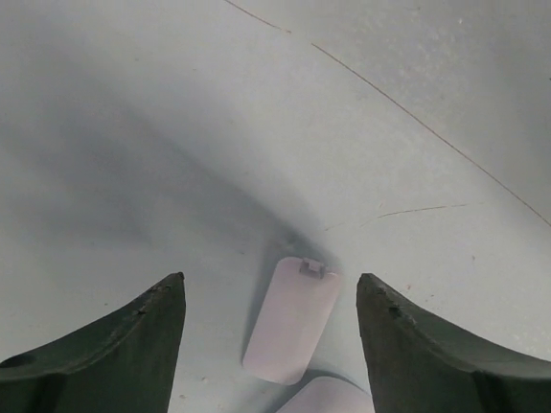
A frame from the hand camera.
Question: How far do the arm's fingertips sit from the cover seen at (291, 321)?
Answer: Around 1.3 inches

